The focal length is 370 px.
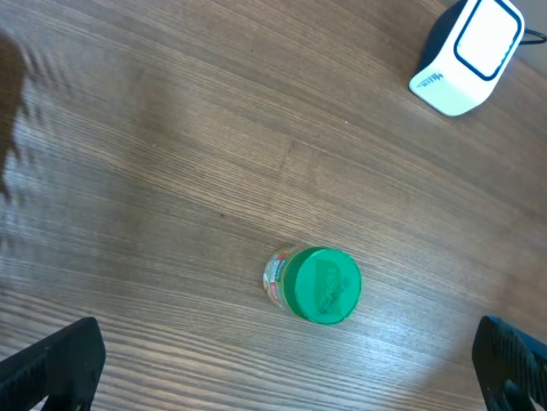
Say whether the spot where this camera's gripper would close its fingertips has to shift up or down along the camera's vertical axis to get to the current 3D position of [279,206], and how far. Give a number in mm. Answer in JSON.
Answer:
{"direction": "up", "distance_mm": 33}

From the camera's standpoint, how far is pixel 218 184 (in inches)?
14.73

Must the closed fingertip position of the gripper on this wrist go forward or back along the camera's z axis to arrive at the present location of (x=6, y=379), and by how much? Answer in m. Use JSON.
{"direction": "back", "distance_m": 0.028}

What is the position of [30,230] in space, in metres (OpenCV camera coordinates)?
(-0.203, 0.021, 0.317)

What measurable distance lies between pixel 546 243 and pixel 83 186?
2.031ft

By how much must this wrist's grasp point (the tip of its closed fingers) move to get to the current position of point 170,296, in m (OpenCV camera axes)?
(-0.099, 0.051, 0.254)

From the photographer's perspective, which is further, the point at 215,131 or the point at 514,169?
the point at 514,169

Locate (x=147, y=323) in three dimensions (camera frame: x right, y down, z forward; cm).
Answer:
(-11.4, 10.7, 34.1)

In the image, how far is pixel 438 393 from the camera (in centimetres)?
44.2

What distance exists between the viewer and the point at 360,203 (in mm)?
429

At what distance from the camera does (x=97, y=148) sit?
33.9 centimetres

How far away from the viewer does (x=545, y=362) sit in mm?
67

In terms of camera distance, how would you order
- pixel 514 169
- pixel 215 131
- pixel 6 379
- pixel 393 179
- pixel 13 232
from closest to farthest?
1. pixel 6 379
2. pixel 13 232
3. pixel 215 131
4. pixel 393 179
5. pixel 514 169

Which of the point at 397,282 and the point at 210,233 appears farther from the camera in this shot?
the point at 397,282

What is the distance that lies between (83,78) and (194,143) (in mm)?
112

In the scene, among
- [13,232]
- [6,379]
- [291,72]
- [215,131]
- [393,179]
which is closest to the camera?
[6,379]

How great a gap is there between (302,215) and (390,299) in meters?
0.15

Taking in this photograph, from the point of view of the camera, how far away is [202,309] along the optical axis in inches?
14.11

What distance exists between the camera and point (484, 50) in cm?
42.2

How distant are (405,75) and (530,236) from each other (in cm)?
30.4

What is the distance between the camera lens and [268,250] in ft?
1.27

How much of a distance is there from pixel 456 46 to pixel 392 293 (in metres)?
0.30

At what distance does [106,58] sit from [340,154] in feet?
0.84

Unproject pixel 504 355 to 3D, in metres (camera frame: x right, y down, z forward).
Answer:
(0.052, 0.033, 0.079)

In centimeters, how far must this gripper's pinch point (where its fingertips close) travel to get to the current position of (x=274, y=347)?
30.5

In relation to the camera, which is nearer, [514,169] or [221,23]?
[221,23]

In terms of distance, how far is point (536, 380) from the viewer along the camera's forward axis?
6.9 cm
